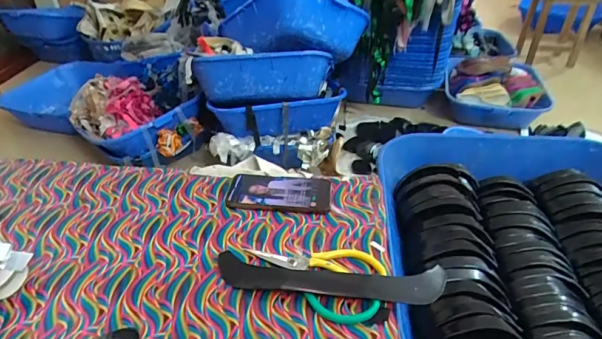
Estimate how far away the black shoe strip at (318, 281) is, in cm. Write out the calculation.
Opposite edges: (220, 271), (446, 287)
Real size across the view ≈ 28.4 cm
Size in pixels = √((446 − 220)² + (287 − 271)²) = 227 px
Focal length ≈ 400 px
Depth = focal length × real size ÷ size in pixels = 400 × 28.4 ÷ 227 = 50.0 cm
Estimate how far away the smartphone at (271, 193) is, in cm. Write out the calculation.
Opposite edges: (227, 191), (330, 197)
Real size across the view ≈ 16.3 cm
Size in pixels = √((330 − 227)² + (197 − 191)²) = 103 px
Depth = focal length × real size ÷ size in pixels = 400 × 16.3 ÷ 103 = 63.3 cm
